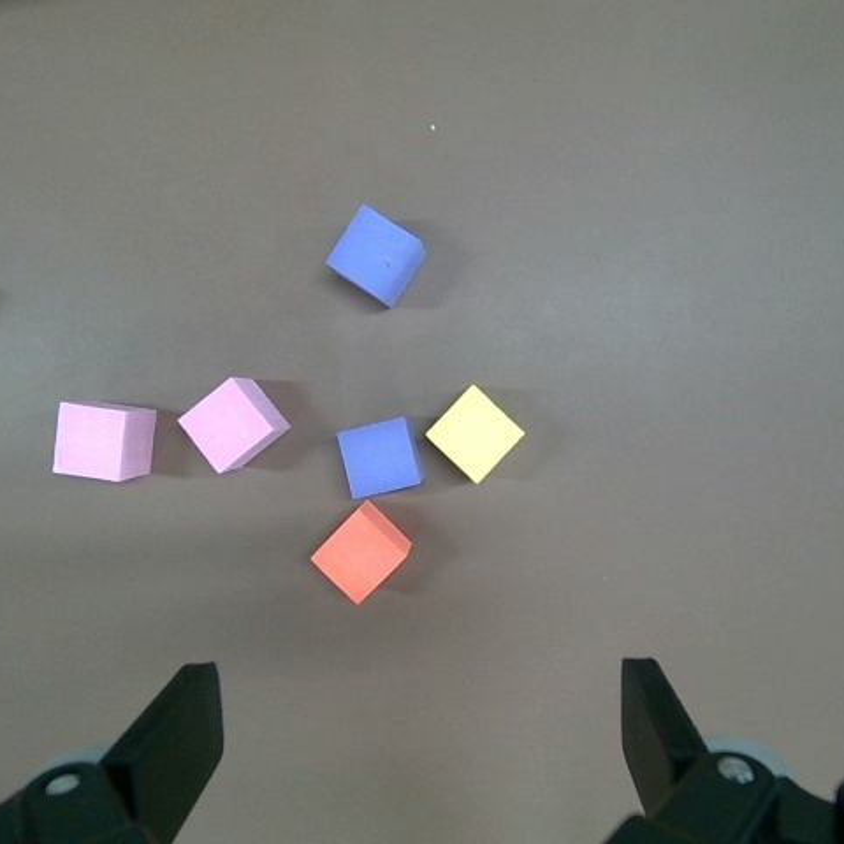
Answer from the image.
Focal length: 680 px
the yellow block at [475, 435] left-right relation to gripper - Right.
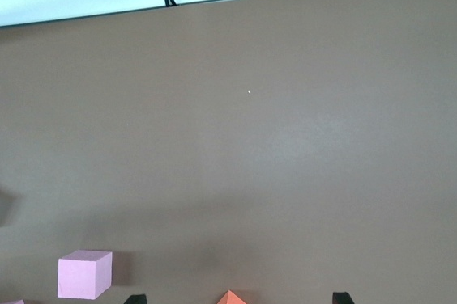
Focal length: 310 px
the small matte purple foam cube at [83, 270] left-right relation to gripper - Left.
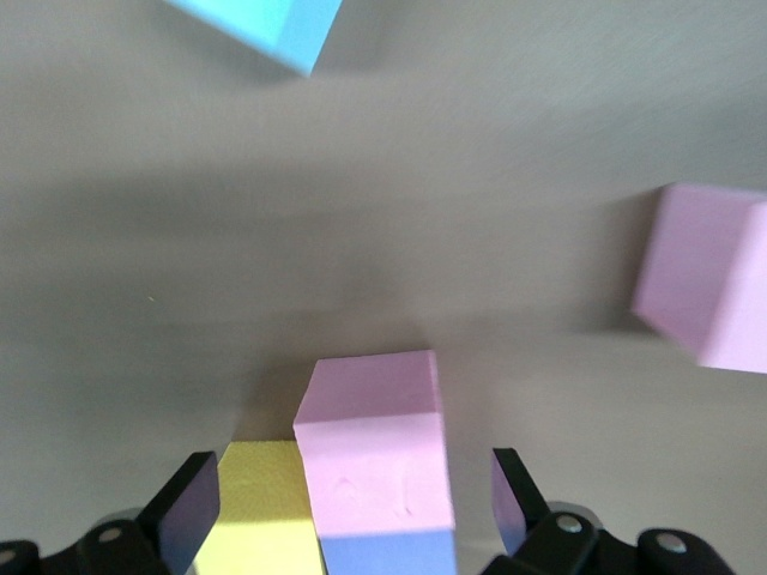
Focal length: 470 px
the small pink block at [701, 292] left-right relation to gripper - Right.
